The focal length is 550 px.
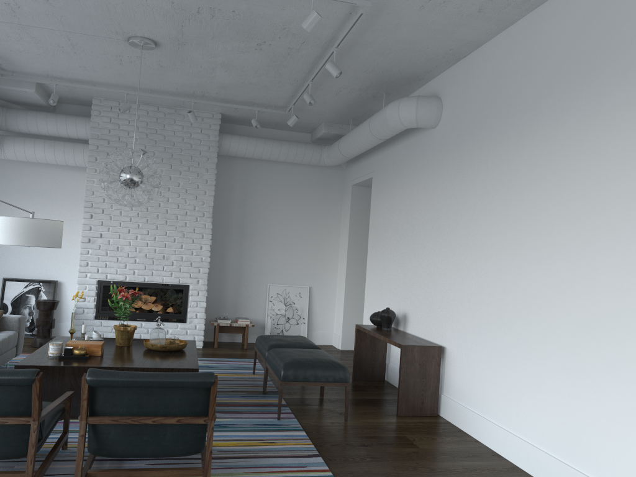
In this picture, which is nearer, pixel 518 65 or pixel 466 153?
pixel 518 65

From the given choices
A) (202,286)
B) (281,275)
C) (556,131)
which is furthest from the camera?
(281,275)

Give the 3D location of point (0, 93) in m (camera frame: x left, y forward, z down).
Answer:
(3.92, 6.81, -1.79)

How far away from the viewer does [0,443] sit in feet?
8.82

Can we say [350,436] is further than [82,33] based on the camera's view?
No

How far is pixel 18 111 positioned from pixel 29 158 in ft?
2.03

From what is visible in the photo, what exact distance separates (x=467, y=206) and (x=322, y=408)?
7.13ft

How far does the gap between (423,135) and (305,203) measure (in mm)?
3025

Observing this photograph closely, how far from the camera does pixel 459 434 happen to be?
14.4 feet

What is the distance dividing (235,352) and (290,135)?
11.0 feet

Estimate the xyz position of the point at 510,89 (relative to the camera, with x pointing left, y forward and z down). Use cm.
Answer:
(-147, 421, -114)

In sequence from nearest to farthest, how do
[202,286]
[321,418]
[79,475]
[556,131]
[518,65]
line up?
[79,475]
[556,131]
[518,65]
[321,418]
[202,286]

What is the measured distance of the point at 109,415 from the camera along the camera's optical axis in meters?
2.78

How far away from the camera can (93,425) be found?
278cm

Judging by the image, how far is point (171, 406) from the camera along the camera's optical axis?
2842mm

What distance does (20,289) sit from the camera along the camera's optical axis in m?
7.42

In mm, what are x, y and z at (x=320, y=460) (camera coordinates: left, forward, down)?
(-18, 3583, 1444)

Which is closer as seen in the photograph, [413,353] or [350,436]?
[350,436]

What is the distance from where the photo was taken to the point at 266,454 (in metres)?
3.62

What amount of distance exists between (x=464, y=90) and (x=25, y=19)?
3916 mm

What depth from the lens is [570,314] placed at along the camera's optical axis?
3.38m

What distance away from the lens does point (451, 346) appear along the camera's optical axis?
4814mm

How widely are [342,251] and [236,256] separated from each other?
5.26 feet
